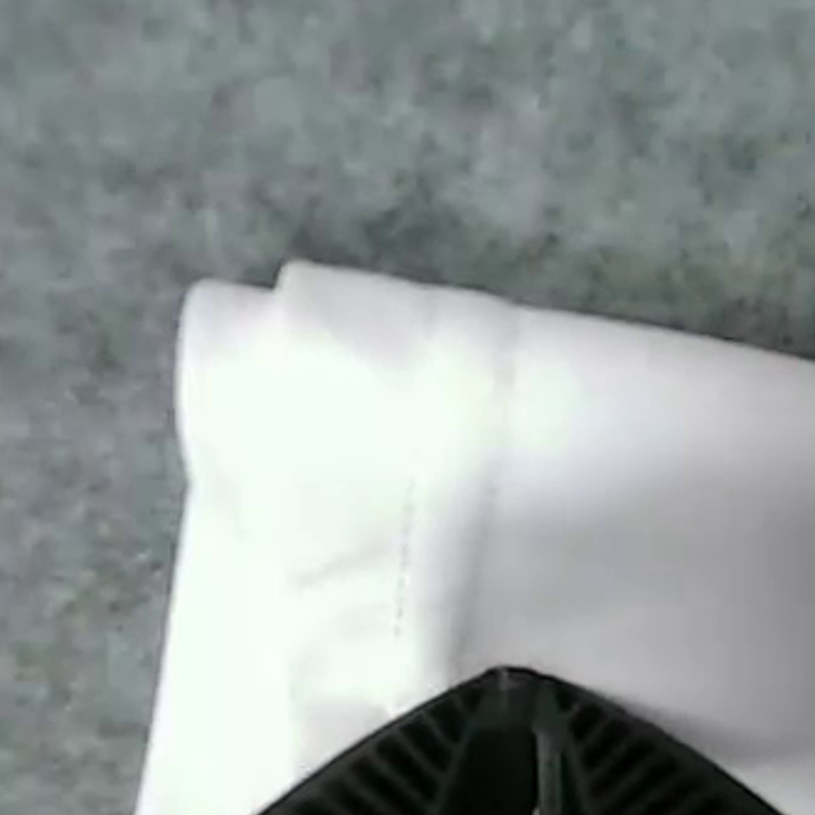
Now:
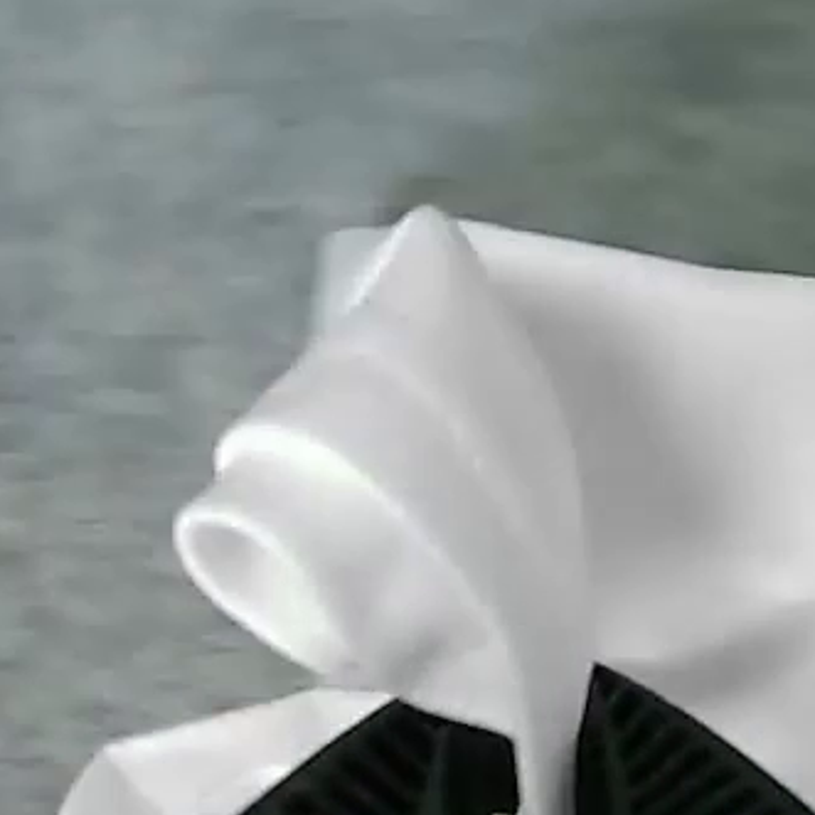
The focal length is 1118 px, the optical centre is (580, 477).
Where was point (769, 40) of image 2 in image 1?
out of view
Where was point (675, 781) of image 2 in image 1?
on the gripper
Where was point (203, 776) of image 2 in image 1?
out of view
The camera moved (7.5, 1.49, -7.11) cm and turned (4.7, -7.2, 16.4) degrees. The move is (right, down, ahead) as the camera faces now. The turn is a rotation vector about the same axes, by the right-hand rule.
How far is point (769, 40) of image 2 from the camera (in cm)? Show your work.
Match in image 1: out of view, so can't triangulate
Depth ~ 15.3 cm
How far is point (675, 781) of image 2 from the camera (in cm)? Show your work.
Match in image 1: it moves with the camera, so can't triangulate
Depth ~ 10.3 cm
